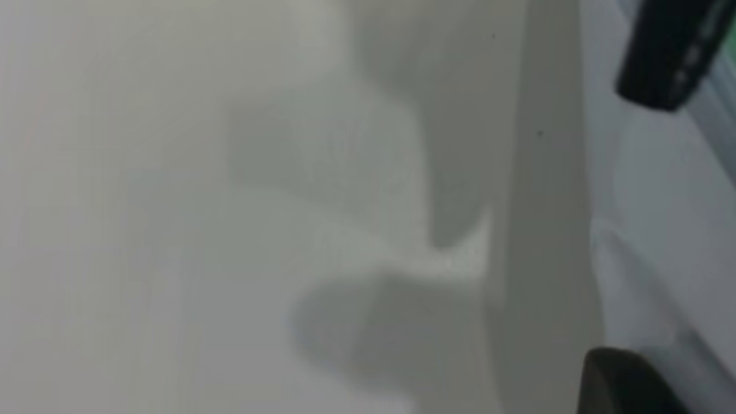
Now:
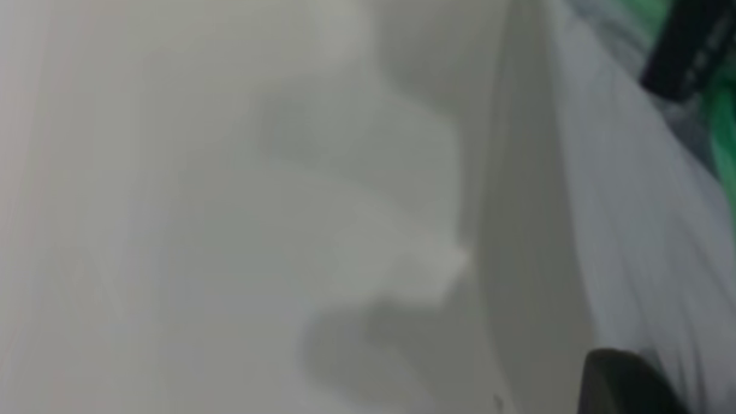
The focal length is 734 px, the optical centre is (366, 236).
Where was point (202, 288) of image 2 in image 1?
[140, 330]
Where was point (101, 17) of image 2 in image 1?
[12, 20]
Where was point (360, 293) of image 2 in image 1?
[322, 329]
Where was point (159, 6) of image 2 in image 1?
[78, 5]
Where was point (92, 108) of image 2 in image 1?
[5, 127]
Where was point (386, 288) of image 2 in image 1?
[352, 323]
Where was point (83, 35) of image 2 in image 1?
out of view
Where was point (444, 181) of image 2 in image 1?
[414, 197]
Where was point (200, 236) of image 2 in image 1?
[136, 270]
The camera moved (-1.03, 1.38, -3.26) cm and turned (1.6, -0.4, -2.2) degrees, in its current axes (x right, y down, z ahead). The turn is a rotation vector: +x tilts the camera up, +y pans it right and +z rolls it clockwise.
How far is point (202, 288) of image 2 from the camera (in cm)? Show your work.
Match in image 1: (140, 330)
Lens distortion: small
Without the rotation = (140, 330) rotated by (-1.6, 0.4, 2.2) degrees = (141, 342)
Shift in x = 141 - 202 = -61 px
Pixels from centre = 141 - 366 = -225 px
Depth = (focal length * move right - pixels from centre * move ahead) / shift = (734 * (-1.03) - (-225) * (-3.26)) / (-61) = (-756.02 - 733.5) / (-61) = -1489.52 / (-61) = 24.4 cm
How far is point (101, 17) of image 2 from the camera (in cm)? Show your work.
Match in image 1: (12, 20)
Lens distortion: small
Without the rotation = (12, 20) rotated by (-1.6, 0.4, 2.2) degrees = (29, 30)
Shift in x = 29 - 101 = -72 px
Pixels from centre = 29 - 366 = -337 px
Depth = (focal length * move right - pixels from centre * move ahead) / shift = (734 * (-1.03) - (-337) * (-3.26)) / (-72) = (-756.02 - 1098.62) / (-72) = -1854.64 / (-72) = 25.8 cm
